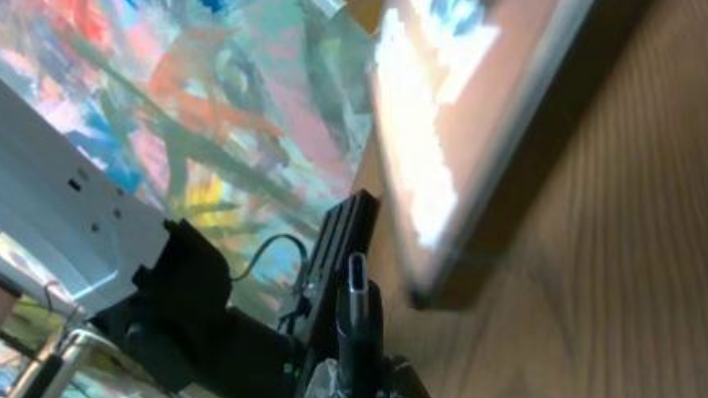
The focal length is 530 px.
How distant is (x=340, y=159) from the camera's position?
103.6 centimetres

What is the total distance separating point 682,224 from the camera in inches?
9.87

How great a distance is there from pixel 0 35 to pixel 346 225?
3.017 feet

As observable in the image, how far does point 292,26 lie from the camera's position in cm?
85.3

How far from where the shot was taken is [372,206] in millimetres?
527

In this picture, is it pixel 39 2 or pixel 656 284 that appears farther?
pixel 39 2

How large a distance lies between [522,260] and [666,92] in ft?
0.425

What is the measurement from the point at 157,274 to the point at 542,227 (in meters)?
0.242

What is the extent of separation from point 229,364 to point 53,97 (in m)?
0.982

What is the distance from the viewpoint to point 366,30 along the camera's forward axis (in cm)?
82.3

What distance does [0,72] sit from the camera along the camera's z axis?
109.3 centimetres

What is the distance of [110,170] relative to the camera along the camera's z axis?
1249 mm

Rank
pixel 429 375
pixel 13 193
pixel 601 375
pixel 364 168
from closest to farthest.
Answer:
pixel 601 375 → pixel 13 193 → pixel 429 375 → pixel 364 168

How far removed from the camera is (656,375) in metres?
0.217

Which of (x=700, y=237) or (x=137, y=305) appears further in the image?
(x=137, y=305)

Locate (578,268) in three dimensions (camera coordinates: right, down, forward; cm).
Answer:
(12.0, 3.7, 28.3)

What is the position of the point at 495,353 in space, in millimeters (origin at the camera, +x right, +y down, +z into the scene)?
(78, 85, 292)

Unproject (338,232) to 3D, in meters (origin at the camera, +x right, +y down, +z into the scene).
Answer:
(-0.015, 0.032, 0.505)

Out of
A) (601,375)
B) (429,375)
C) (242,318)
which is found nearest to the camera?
(601,375)

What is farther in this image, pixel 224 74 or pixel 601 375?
pixel 224 74

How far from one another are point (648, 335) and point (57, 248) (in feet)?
1.001

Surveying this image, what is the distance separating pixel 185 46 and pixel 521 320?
82.3 centimetres

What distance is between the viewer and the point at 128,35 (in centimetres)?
94.7
